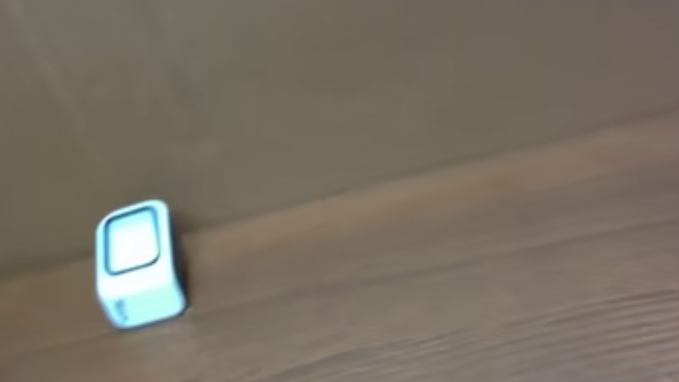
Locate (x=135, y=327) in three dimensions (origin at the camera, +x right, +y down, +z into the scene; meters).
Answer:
(-0.236, 0.158, 0.710)

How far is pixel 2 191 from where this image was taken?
2.575 feet

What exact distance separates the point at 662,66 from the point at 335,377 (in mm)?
484

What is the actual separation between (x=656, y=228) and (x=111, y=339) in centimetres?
56.8

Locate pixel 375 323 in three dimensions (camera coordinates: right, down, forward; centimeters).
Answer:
(3.2, 12.9, 63.3)

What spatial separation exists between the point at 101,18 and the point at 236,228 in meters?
0.302

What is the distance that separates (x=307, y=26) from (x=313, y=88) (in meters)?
0.071

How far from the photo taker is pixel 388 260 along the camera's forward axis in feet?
2.294

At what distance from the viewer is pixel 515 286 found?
630 mm

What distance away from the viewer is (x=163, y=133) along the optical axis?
75.7 cm

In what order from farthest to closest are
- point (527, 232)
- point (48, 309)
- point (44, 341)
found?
point (48, 309)
point (44, 341)
point (527, 232)

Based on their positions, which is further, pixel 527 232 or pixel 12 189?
pixel 12 189

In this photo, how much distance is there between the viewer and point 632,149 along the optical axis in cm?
74.7

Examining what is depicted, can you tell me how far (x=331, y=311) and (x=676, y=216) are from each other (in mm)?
329

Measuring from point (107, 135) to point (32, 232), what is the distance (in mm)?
201

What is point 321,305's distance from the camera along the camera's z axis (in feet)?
2.189

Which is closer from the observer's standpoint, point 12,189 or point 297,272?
point 297,272

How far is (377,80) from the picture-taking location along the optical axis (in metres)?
0.740

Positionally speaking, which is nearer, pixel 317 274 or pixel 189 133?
pixel 317 274

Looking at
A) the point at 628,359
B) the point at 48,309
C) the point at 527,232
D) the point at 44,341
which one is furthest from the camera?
the point at 48,309

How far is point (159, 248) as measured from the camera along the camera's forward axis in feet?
2.300

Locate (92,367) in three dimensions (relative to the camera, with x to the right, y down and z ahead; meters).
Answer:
(-0.277, 0.198, 0.676)

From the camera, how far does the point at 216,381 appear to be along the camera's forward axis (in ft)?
2.031
